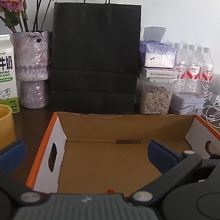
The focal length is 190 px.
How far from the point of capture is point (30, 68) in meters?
0.507

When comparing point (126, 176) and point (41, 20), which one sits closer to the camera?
point (126, 176)

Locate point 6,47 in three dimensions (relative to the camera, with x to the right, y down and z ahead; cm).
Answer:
(-28.0, -16.7, 44.8)

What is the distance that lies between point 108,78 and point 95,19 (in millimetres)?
173

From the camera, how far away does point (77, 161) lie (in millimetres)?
357

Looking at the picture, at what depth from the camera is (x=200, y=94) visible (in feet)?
2.183

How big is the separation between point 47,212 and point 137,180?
0.294 metres

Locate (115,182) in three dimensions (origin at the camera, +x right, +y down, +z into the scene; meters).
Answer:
(0.012, 0.125, 0.317)

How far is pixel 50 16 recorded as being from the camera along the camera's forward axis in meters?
0.544

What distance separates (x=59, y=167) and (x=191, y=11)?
0.661m

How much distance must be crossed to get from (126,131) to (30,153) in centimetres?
21.2

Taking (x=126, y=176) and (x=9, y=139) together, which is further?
(x=9, y=139)

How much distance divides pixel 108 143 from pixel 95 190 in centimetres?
14.2

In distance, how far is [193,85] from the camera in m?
0.646

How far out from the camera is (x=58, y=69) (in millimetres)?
532

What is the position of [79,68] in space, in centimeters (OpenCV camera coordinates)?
(-8.6, -11.9, 53.6)

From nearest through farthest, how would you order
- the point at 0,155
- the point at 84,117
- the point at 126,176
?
the point at 0,155, the point at 126,176, the point at 84,117

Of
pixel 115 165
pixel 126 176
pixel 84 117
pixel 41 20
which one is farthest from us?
pixel 41 20

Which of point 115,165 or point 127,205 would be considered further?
point 115,165

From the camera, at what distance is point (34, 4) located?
524 mm

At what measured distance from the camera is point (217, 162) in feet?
0.294

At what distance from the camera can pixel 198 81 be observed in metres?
0.648

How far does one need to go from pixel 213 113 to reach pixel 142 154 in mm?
372
